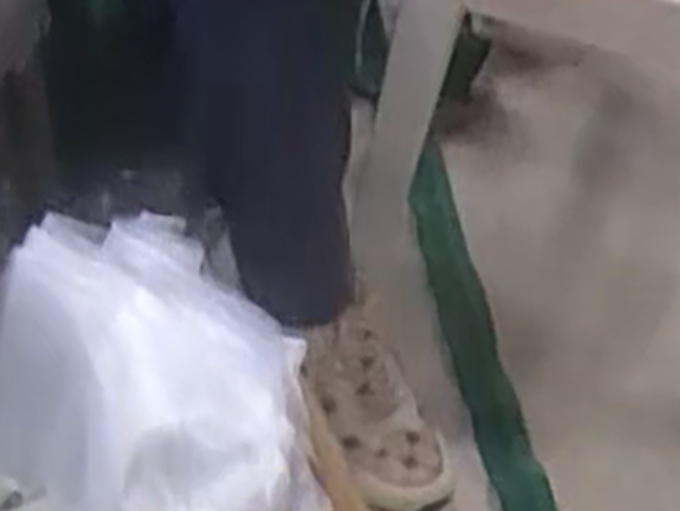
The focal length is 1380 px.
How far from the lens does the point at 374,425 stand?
1112 mm

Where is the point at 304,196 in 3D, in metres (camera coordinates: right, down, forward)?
(-0.034, -0.055, 1.294)

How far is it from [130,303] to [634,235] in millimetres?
608

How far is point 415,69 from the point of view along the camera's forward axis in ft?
4.039

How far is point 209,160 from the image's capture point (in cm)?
132.5

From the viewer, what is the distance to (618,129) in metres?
1.480

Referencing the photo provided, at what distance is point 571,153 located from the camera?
1511mm

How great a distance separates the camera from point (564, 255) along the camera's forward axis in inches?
51.77

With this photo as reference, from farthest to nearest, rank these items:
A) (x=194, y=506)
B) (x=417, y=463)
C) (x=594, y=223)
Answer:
(x=594, y=223) → (x=417, y=463) → (x=194, y=506)

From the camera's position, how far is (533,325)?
1.275 meters

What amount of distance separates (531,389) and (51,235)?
531mm

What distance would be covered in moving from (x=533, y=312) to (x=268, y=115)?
30.4 centimetres

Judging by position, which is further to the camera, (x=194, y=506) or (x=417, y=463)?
(x=417, y=463)

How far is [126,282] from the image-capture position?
2.881ft

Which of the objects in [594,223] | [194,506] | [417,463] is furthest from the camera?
[594,223]

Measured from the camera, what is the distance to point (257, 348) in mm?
902

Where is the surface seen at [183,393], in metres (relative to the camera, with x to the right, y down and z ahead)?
(-0.098, 0.087, 0.864)

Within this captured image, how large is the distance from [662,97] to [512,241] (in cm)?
29.9

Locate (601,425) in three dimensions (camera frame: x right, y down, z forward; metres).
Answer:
(0.230, 0.150, 1.236)

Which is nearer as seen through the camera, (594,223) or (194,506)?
(194,506)

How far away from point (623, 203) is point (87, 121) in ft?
1.753

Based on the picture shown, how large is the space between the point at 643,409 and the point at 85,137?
60.3cm
